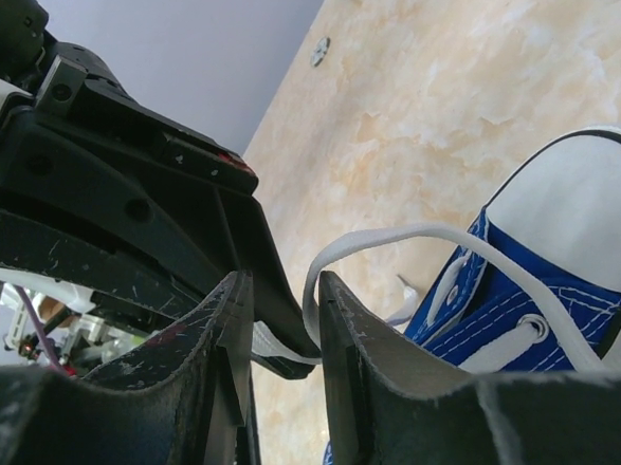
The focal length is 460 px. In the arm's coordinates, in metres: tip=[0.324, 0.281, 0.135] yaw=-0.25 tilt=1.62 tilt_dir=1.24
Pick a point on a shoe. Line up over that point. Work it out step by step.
Shoe: at (567, 284)
Where the gripper would land: (446, 341)
Offset right in the image ≈ 0.049 m
Offset up in the image ≈ -0.004 m
Image right, in the arm's axes = (cos(yaw), sin(yaw)) = (cos(-0.25), sin(-0.25)) = (0.969, -0.247)
Image up, in the arm's axes = (-sin(yaw), cos(yaw)) = (0.247, 0.969)
Move = offset right × image right + offset up × image up = 0.049 × (0.969, -0.247) + (-0.004) × (0.247, 0.969) = (0.046, -0.016) m
New position = tip + move = (0.324, 0.281) + (0.046, -0.016) = (0.370, 0.265) m
Length of the move = √(0.046² + (-0.016)²) = 0.049 m
Already lined up (within 0.02 m)? 0.049 ≥ 0.02, so no
